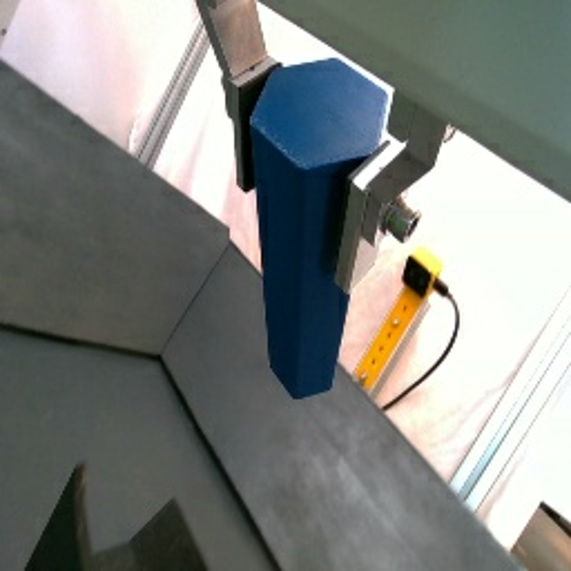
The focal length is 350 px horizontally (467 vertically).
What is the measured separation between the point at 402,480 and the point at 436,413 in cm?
13.9

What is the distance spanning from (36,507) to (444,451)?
0.49 metres

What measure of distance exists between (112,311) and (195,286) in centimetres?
15.0

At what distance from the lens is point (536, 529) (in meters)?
1.67

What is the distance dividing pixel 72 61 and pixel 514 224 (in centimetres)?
96.7

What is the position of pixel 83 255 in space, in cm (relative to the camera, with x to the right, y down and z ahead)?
(-23.4, -3.0, 41.7)

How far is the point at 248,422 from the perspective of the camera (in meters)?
0.45

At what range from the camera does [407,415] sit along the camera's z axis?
53.7 cm

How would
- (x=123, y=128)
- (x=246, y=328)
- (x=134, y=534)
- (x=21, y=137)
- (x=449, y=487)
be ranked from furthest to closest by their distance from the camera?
(x=123, y=128) > (x=246, y=328) > (x=449, y=487) > (x=21, y=137) > (x=134, y=534)

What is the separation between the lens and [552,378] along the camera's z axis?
0.46 metres

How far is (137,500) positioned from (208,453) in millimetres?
129

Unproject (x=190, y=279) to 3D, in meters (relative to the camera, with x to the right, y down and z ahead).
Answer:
(-0.142, -0.010, 0.565)

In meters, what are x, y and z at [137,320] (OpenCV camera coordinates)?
(-0.192, 0.033, 0.473)

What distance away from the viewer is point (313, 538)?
0.37 m

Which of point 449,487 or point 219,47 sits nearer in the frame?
point 219,47

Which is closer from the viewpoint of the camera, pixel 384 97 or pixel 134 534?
pixel 384 97

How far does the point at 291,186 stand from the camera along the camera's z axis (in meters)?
0.12

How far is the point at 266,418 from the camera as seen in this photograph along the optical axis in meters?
0.45

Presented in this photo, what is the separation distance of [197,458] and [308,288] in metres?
0.32

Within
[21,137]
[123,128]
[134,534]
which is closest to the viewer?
[134,534]

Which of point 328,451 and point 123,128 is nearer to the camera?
point 328,451

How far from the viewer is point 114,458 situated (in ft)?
1.08

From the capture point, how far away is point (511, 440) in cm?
44.9
